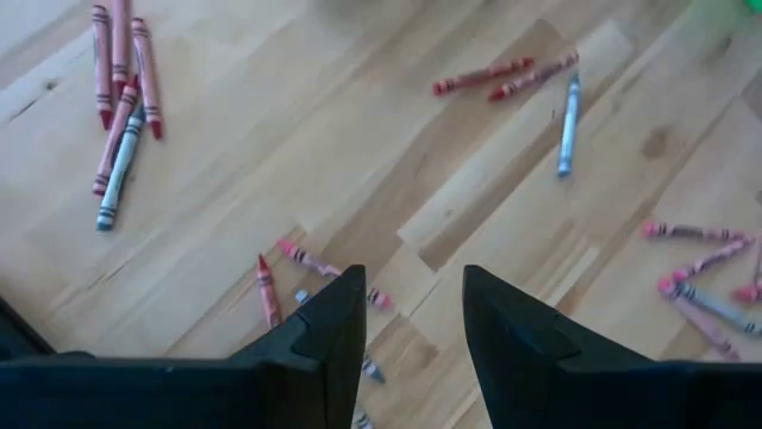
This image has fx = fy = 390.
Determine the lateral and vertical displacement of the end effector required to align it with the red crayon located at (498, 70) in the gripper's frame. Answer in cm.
The alignment correction needed for the red crayon located at (498, 70) in gripper coordinates is 8.5 cm to the right and 6.1 cm up.

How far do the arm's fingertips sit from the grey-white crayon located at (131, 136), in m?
My estimate: 0.262 m.

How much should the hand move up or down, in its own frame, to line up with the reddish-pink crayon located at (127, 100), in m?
For the arm to point straight at the reddish-pink crayon located at (127, 100), its up/down shift in the end effector's frame is 0.041 m up.

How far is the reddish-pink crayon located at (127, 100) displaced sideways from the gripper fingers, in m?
0.197 m to the left.

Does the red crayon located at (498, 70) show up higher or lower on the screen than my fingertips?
In the image, the red crayon located at (498, 70) appears higher than the fingertips.

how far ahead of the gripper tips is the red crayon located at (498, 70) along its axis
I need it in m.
0.248 m more.

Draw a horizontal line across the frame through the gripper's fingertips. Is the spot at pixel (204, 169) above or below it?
The spot at pixel (204, 169) appears above the gripper's fingertips in the frame.

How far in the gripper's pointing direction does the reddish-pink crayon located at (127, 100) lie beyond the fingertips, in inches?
7.6 in ahead.

